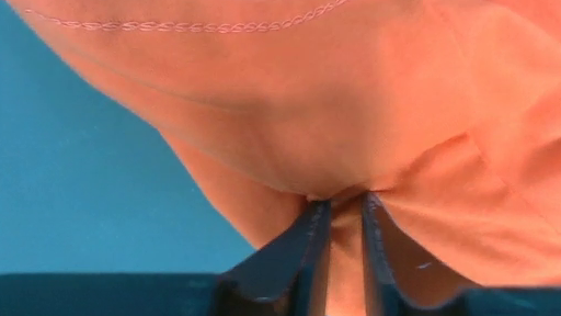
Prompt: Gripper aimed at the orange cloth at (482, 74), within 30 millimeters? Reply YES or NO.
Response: NO

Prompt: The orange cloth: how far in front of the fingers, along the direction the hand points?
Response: 20 millimeters

